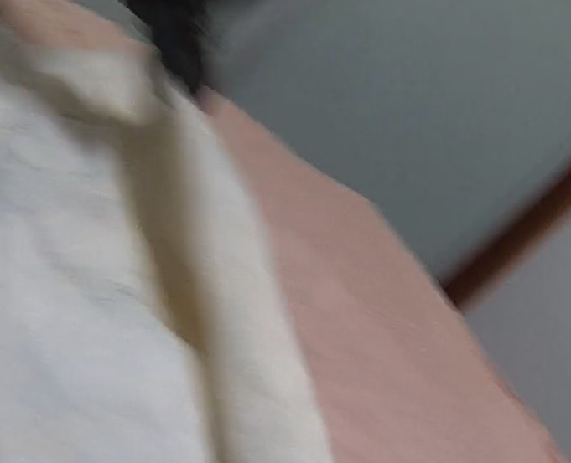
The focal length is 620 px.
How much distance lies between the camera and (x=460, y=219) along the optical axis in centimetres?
130.6

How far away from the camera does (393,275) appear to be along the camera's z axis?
1.501 ft

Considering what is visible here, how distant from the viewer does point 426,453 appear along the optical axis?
270mm

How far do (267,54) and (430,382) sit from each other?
0.658 metres

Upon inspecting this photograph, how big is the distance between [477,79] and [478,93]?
32mm

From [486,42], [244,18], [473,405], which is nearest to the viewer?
[473,405]

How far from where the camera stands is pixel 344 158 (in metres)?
1.082

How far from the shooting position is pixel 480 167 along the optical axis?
4.008 feet

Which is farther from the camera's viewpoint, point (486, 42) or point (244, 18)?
point (486, 42)

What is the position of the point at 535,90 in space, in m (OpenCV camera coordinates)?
(0.479, -0.294, 1.143)

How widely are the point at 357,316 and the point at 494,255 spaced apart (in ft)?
3.674

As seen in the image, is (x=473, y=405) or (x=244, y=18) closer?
(x=473, y=405)

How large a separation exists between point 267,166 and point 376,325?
0.137 m

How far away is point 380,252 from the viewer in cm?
47.9

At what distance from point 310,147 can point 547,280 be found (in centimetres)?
64.6

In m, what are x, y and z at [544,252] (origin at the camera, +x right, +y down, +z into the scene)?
(0.583, 0.031, 1.332)

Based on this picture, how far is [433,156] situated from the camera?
115.9 cm

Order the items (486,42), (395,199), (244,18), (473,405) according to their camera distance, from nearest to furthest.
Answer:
(473,405)
(244,18)
(486,42)
(395,199)

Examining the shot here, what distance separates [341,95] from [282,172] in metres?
0.588

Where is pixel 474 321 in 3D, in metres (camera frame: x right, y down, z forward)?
(0.435, 0.200, 1.381)

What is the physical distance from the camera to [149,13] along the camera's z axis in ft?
0.737

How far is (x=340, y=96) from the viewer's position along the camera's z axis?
0.991 meters
